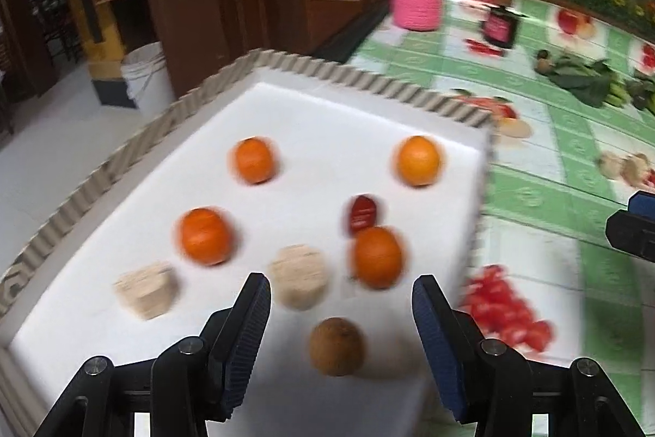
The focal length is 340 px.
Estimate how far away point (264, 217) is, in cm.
20.5
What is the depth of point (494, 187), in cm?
23.9
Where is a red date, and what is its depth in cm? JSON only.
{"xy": [360, 212], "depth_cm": 18.9}
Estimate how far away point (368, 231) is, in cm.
16.7
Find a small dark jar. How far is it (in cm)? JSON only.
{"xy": [500, 26], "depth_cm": 41.8}
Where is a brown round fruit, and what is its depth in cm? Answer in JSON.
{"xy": [336, 346], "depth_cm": 13.6}
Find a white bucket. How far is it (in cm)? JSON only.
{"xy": [142, 76], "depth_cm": 145.8}
